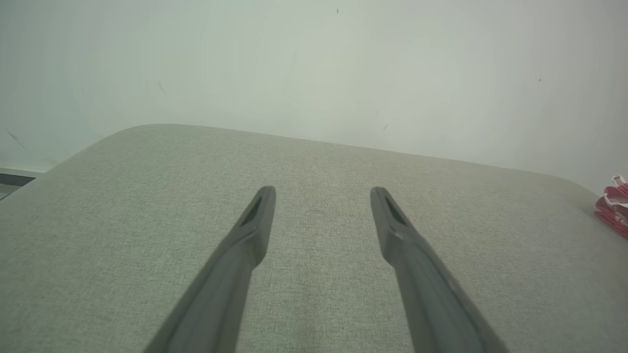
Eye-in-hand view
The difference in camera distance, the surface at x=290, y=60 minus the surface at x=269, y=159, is eight inches.
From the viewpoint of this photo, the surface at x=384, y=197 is four inches away.
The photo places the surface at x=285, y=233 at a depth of ten inches.
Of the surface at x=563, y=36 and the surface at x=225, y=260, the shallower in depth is the surface at x=225, y=260.
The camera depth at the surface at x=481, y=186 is sixteen inches.
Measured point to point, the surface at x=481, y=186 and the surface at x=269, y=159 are fourteen inches apart.
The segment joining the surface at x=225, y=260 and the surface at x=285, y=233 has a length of seven inches.
